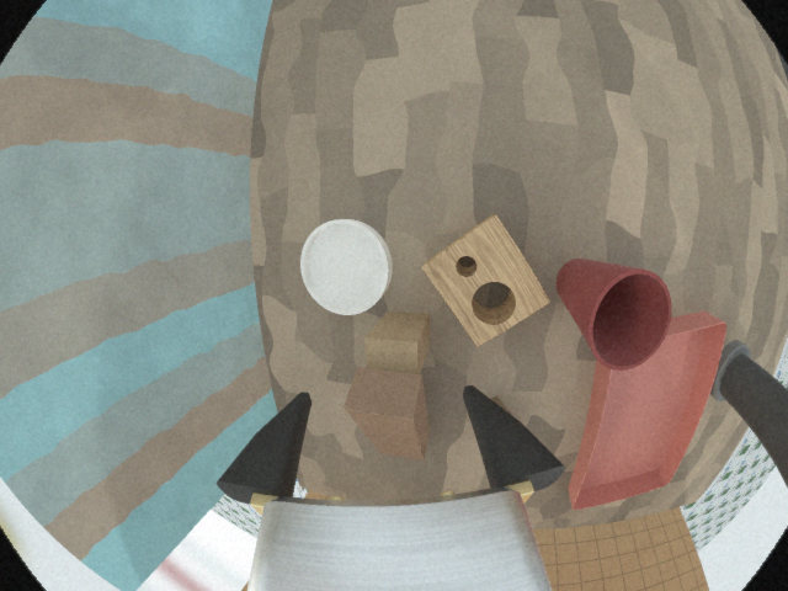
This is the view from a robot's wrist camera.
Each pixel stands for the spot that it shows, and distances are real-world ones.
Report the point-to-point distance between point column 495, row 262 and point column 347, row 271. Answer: 152 mm
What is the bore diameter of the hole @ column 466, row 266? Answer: 17 mm
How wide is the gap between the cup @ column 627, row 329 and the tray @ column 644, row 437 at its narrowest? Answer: 36 mm
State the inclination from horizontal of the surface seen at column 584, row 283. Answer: 85 degrees
